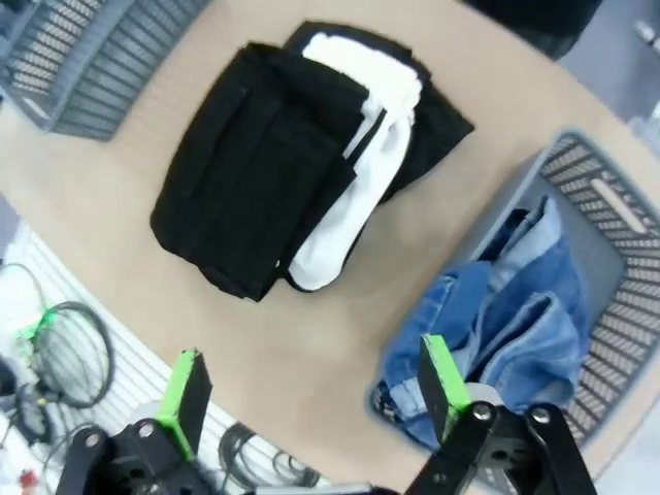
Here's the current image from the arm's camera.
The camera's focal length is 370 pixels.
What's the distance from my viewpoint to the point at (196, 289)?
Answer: ~440 mm.
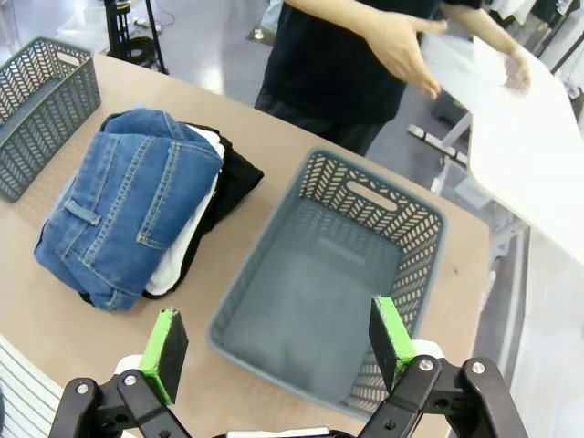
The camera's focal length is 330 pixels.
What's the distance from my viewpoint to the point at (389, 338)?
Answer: ~109 mm.
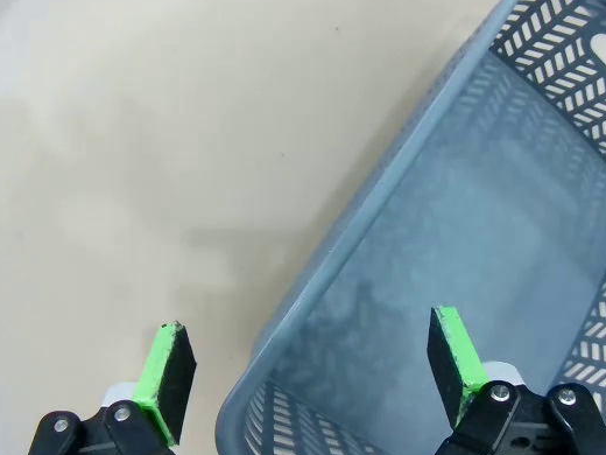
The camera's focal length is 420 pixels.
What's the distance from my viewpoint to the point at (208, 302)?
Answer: ~243 mm.
